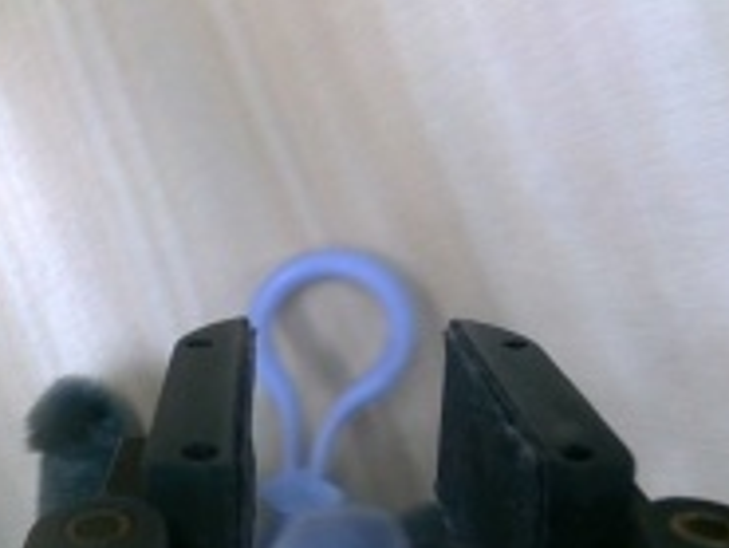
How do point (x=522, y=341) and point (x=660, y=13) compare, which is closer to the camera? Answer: point (x=522, y=341)
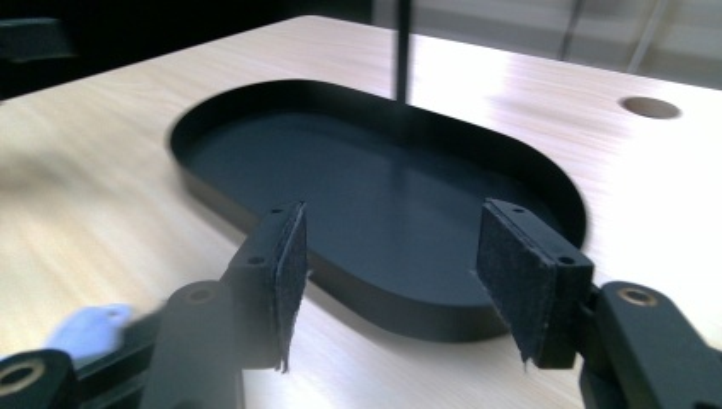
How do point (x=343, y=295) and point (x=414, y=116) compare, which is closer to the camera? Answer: point (x=343, y=295)
